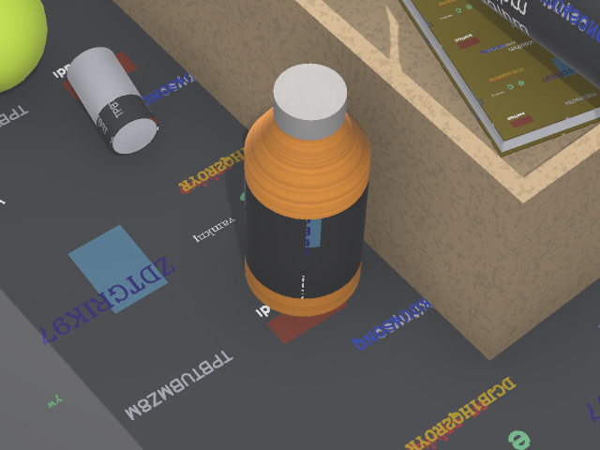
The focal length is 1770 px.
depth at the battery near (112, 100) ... 84.5 centimetres.
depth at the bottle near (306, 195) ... 73.3 centimetres.
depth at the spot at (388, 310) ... 80.9 centimetres.
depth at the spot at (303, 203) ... 73.5 centimetres.
